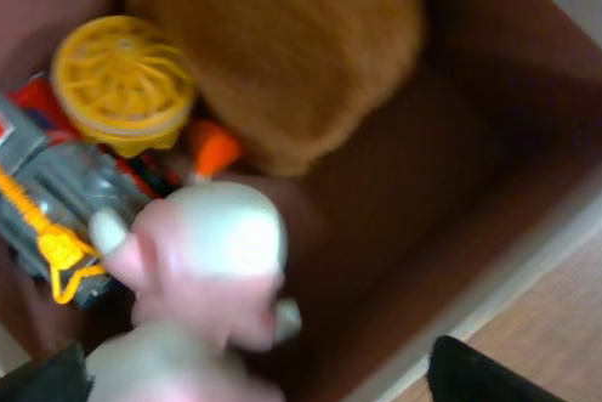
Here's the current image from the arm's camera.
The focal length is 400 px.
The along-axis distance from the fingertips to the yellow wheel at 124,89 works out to 8.6 centimeters.
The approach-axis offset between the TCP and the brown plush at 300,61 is 6.9 centimeters.
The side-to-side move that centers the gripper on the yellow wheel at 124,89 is 5.2 centimeters to the left.
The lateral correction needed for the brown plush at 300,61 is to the right.
